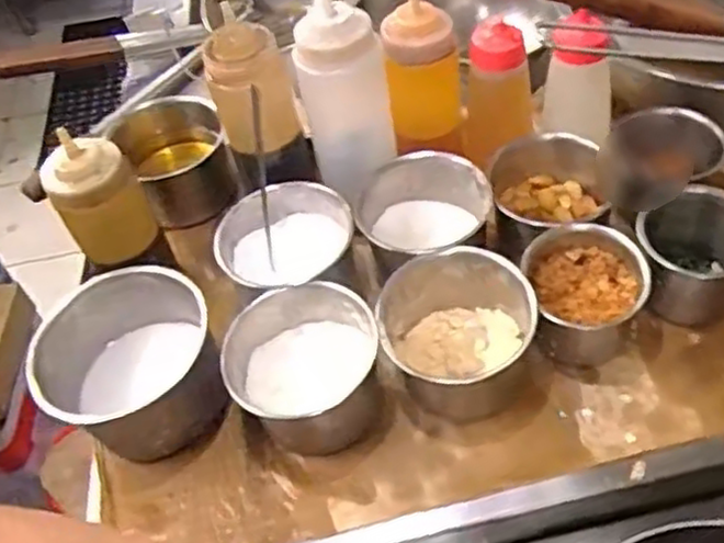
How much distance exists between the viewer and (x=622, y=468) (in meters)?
0.605

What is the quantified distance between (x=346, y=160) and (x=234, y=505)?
0.328m

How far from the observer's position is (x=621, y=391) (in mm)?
638

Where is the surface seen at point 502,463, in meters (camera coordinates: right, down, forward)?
(0.113, 0.149, 0.622)

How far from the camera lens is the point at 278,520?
63.1cm

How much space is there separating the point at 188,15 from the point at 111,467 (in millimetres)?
657

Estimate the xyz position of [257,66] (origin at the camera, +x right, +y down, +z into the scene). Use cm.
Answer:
(-8.4, -16.9, 63.5)

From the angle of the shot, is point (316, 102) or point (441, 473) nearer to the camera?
point (441, 473)

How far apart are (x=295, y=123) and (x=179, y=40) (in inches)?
13.95

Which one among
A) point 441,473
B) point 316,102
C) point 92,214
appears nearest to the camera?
point 441,473

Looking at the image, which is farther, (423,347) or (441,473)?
(423,347)

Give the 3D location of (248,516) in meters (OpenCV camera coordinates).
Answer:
(-0.086, 0.189, 0.643)

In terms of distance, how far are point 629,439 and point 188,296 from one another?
38.5 centimetres

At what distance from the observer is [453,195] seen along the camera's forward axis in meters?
0.756

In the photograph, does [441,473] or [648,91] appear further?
[648,91]

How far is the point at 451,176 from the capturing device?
73.7 cm

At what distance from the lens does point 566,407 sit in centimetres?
63.9

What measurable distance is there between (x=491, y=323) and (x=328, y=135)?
233mm

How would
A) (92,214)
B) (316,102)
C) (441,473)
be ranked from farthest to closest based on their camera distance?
(92,214)
(316,102)
(441,473)

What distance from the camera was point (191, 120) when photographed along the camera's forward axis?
84.4 centimetres

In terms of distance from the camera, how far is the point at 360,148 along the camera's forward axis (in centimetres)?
75.3

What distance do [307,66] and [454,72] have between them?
135 millimetres

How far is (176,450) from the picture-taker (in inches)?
26.47
